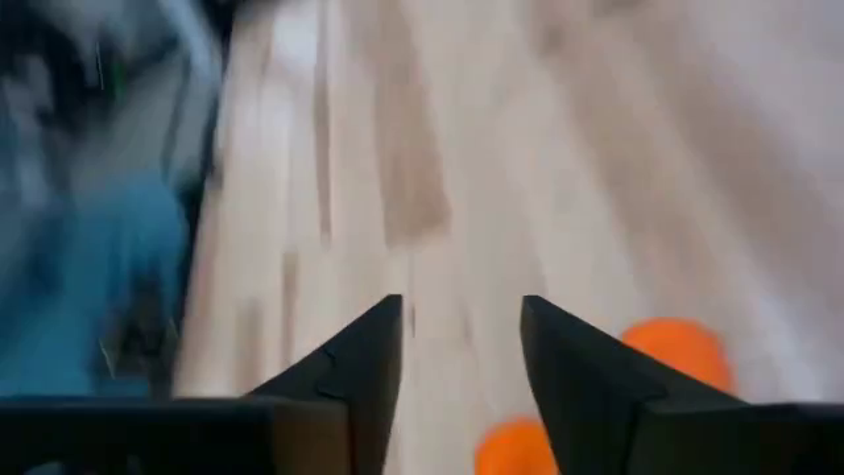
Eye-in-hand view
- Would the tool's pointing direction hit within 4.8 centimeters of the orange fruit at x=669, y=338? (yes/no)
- no
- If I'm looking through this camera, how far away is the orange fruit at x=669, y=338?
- 16.3 centimeters
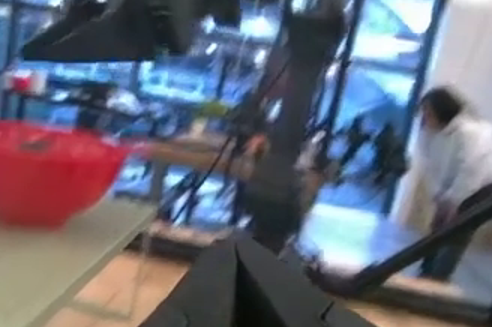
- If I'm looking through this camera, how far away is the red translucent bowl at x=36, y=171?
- 33.3 centimeters
